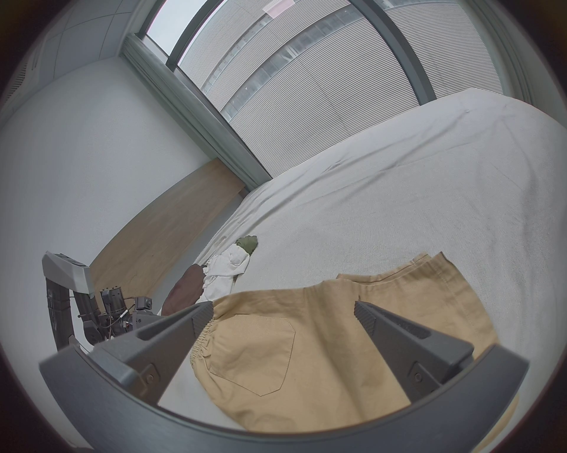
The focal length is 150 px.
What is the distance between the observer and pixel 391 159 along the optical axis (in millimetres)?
358

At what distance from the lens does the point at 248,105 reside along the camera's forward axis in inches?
39.33

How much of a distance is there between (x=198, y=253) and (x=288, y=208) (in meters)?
0.775

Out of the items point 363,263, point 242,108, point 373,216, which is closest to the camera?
point 363,263

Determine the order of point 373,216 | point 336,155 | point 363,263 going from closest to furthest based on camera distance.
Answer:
point 363,263
point 373,216
point 336,155

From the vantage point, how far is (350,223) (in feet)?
0.986

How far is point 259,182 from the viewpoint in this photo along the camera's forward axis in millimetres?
1364

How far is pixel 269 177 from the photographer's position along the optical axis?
132.4 cm

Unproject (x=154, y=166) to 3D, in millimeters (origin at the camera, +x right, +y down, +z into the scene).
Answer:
(-973, -458, 900)

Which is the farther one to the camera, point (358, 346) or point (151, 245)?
point (151, 245)

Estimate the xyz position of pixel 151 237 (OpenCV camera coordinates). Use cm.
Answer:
(-81.0, 6.5, 76.6)

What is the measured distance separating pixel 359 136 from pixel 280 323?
94.1 centimetres

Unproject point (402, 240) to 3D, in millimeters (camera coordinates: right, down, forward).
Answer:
(183, 21, 196)

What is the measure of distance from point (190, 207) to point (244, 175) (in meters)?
0.572

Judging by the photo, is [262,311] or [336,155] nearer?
[262,311]

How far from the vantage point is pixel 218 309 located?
27.7 centimetres

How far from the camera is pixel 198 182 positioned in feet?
3.626

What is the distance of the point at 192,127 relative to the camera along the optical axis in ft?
3.598

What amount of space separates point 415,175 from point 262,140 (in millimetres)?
1199

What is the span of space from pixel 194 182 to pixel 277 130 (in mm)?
770

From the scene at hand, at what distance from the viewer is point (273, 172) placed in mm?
1338

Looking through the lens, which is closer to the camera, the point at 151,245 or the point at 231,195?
the point at 151,245

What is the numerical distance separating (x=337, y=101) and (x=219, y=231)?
1199mm
